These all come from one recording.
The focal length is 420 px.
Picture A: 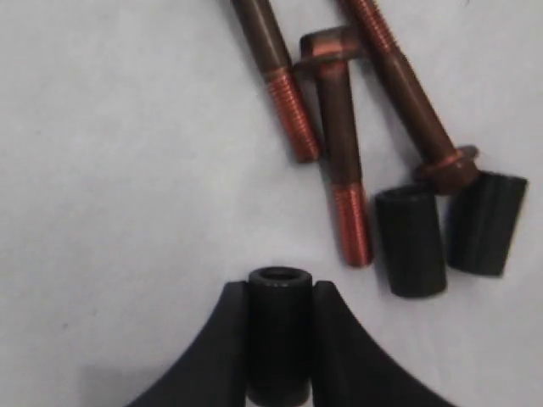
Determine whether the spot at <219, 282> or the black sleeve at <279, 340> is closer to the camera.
Of the spot at <219, 282> and the black sleeve at <279, 340>, the shallower in depth is the black sleeve at <279, 340>.

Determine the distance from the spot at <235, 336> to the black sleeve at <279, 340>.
A string stretched from the spot at <235, 336> to the black sleeve at <279, 340> would measure 2.1 centimetres.

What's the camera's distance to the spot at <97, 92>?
From the viewpoint of this photo, the spot at <97, 92> is 12.6 centimetres away.

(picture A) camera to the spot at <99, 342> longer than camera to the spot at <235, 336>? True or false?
true

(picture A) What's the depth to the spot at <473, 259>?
The distance from the camera to the spot at <473, 259> is 14.2 centimetres.

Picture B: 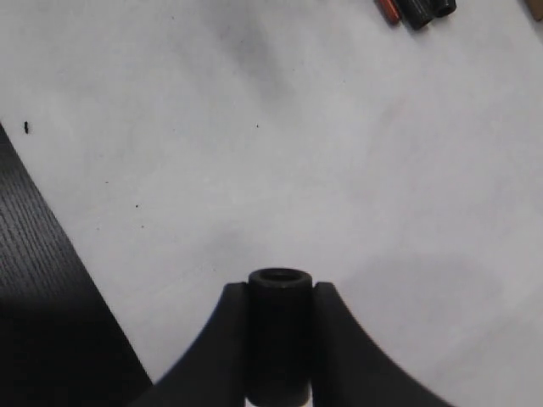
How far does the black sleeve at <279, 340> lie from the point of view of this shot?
Along the camera's viewing axis, the black sleeve at <279, 340> is 10.5 centimetres out.

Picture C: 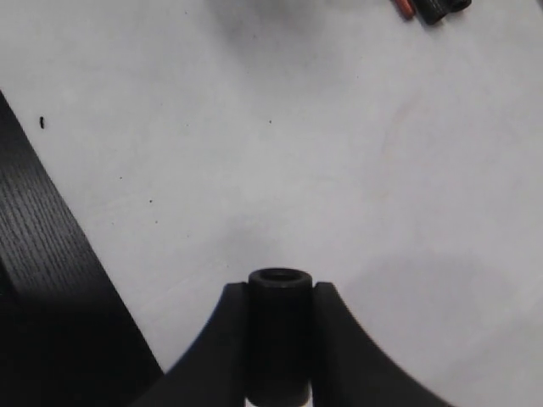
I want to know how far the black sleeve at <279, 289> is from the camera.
Relative to the camera, the black sleeve at <279, 289> sits at a depth of 10.5 centimetres.

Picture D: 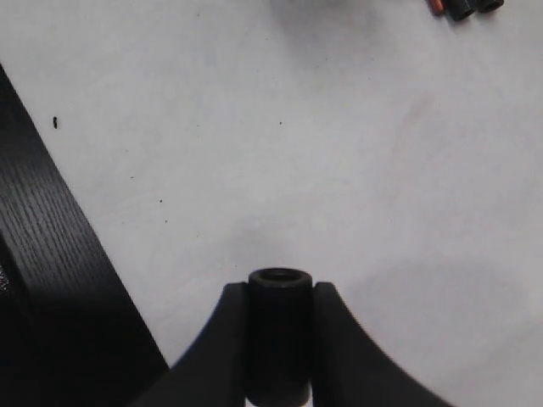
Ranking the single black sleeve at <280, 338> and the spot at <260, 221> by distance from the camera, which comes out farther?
Of the two, the single black sleeve at <280, 338> and the spot at <260, 221>, the farther is the spot at <260, 221>.

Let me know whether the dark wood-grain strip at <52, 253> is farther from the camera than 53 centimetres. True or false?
false

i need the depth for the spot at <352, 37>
From where the picture was taken, the spot at <352, 37> is about 31.4 centimetres away.

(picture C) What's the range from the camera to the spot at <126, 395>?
From the lens, the spot at <126, 395> is about 26.4 centimetres away.

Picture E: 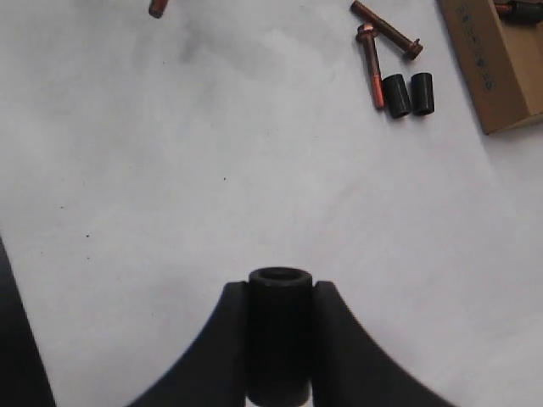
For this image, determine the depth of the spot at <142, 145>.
Measured from the camera, the spot at <142, 145> is 29.9 centimetres away.

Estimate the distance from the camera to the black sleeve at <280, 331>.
In camera coordinates, the black sleeve at <280, 331> has a depth of 10.7 centimetres.

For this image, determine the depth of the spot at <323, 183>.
The estimated depth of the spot at <323, 183> from the camera is 33.5 centimetres.

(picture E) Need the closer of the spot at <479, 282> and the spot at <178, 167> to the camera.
Between the spot at <178, 167> and the spot at <479, 282>, the nearer to the camera turns out to be the spot at <178, 167>.

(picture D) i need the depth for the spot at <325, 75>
The spot at <325, 75> appears at a camera distance of 30.8 centimetres.

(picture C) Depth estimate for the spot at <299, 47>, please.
The spot at <299, 47> has a depth from the camera of 30.9 centimetres.

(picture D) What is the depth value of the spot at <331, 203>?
The spot at <331, 203> appears at a camera distance of 29.6 centimetres.

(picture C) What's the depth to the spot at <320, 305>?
The image puts the spot at <320, 305> at a depth of 10.0 centimetres.

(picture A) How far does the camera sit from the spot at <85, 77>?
The camera sees the spot at <85, 77> at a depth of 12.5 centimetres.

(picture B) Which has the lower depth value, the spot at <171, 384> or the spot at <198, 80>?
Comparing how far the spot at <171, 384> and the spot at <198, 80> are from the camera, the nearer is the spot at <171, 384>.

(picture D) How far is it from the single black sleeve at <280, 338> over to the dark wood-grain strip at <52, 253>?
distance from the single black sleeve at <280, 338> to the dark wood-grain strip at <52, 253> is roughly 22.2 centimetres

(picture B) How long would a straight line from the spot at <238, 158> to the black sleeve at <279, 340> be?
A string stretched from the spot at <238, 158> to the black sleeve at <279, 340> would measure 20.0 centimetres.

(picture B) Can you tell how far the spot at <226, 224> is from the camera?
Measured from the camera, the spot at <226, 224> is 28.7 centimetres away.

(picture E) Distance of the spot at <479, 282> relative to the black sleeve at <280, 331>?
The vector from the black sleeve at <280, 331> to the spot at <479, 282> has a length of 30.9 centimetres.

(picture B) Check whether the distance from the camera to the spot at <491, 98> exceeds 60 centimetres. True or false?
false

